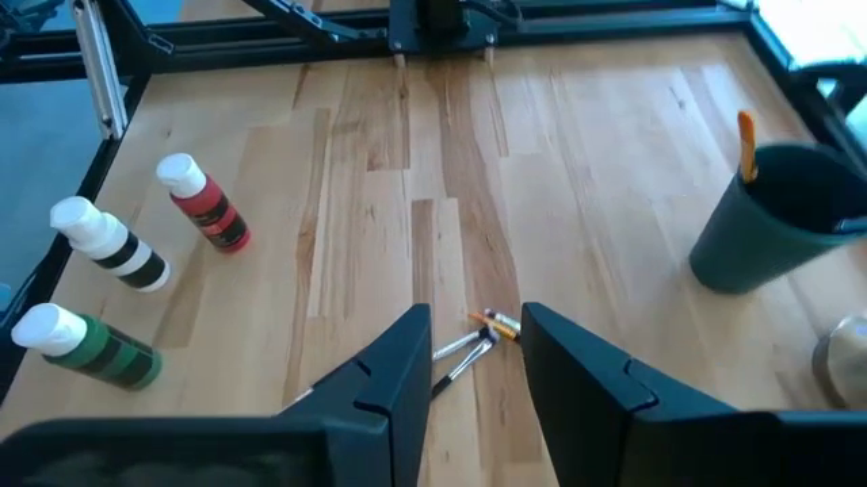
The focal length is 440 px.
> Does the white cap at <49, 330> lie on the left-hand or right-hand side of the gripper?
left
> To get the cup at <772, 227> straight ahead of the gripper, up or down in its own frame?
down
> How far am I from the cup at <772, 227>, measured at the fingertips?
around 25.2 cm
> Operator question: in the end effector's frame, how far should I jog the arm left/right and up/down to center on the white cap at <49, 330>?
left: 24.2 cm, then down: 8.2 cm
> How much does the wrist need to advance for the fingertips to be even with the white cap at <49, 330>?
around 12.4 cm
